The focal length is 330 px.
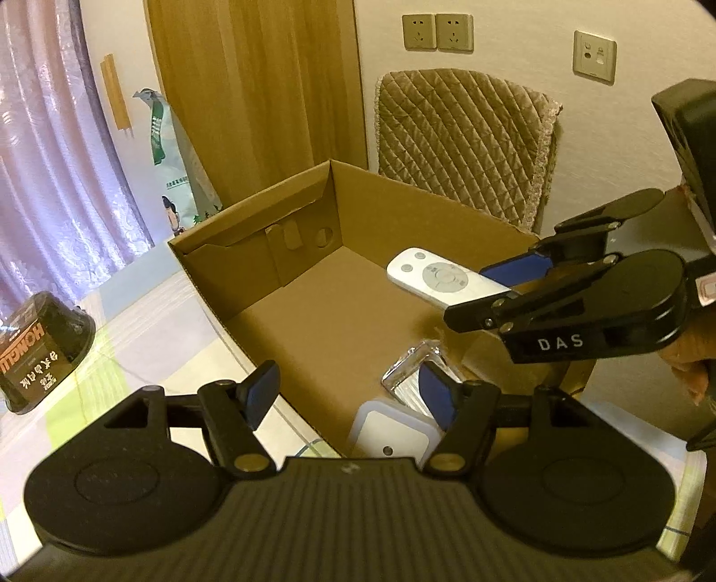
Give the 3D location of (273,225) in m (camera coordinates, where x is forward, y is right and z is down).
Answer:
(0.361, -0.086, -0.067)

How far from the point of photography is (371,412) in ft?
0.73

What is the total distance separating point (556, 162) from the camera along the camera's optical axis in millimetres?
557

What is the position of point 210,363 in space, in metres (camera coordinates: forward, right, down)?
(0.337, -0.154, 0.085)

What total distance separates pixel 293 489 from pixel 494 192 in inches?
26.75

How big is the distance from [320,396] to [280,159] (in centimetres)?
55.7

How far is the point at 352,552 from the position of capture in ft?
0.13

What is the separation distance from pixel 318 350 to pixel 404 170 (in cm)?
55.6

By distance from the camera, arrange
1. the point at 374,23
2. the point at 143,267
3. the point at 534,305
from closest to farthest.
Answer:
the point at 534,305 < the point at 143,267 < the point at 374,23

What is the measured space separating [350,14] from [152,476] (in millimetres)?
902

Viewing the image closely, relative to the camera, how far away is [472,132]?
59.2 centimetres

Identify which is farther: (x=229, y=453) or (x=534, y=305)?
(x=534, y=305)

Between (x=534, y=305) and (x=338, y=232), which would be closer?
(x=534, y=305)

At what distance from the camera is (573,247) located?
168 mm

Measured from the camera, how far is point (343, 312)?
1.235 ft

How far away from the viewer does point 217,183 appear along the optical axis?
1.953ft

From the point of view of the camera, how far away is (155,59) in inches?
15.33

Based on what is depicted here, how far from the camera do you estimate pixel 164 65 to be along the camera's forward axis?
0.40 metres

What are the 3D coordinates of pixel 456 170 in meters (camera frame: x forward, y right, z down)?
(0.660, 0.227, -0.247)

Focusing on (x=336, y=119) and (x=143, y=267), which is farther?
(x=336, y=119)

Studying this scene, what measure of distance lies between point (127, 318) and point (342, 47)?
0.74m

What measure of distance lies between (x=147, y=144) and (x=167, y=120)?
17.81 inches

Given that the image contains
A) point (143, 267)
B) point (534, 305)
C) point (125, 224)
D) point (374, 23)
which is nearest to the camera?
point (534, 305)
